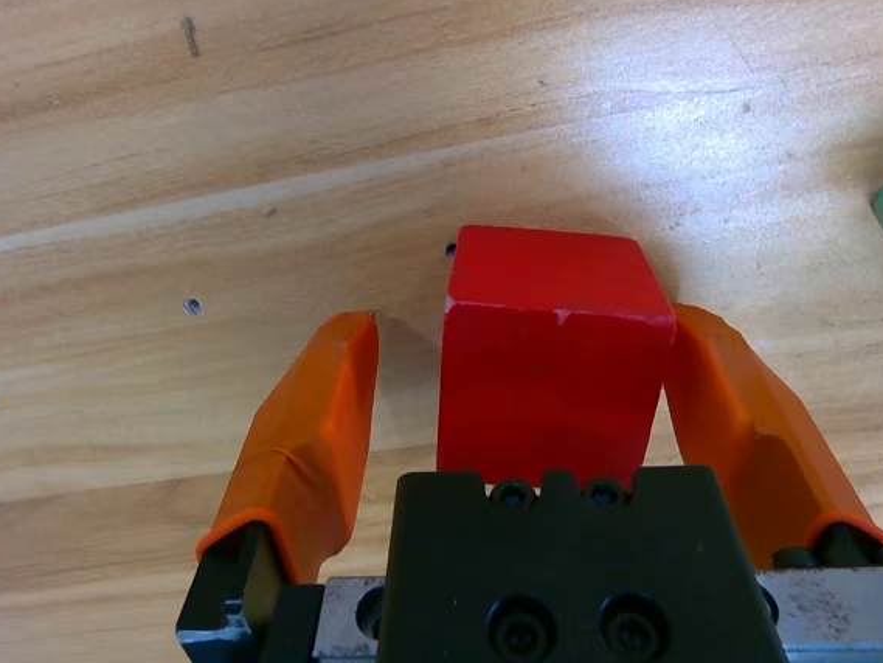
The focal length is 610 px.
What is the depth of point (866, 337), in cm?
14.8
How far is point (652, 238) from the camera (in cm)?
13.9
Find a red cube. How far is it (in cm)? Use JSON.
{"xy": [559, 322], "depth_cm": 10.7}
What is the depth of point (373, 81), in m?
0.13
